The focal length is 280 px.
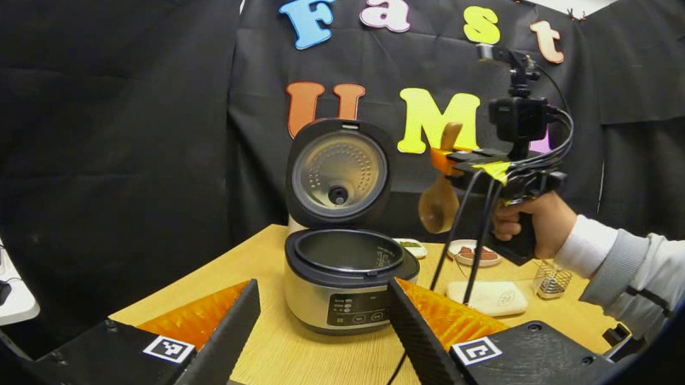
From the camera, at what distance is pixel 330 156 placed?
51.6 centimetres

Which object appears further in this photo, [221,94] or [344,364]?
[221,94]

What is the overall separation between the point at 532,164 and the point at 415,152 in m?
0.816

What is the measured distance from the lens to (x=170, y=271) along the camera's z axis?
844mm

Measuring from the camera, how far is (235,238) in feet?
3.636

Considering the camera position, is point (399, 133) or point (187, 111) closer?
point (187, 111)

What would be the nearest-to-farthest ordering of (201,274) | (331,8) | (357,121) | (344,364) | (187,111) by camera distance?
(344,364)
(357,121)
(201,274)
(187,111)
(331,8)

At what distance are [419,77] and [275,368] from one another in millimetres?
1147

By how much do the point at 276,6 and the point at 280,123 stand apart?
67.9 centimetres

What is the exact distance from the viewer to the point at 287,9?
95.7 cm

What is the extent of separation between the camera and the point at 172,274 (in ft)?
2.795

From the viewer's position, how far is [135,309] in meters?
0.338

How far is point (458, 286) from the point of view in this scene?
554 mm

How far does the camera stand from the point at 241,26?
0.957 meters

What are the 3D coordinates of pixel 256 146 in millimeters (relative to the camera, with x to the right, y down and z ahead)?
(-347, -207, 1033)

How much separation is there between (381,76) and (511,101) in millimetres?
878

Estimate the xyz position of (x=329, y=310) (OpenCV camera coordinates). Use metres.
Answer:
(-0.018, 0.201, 0.371)
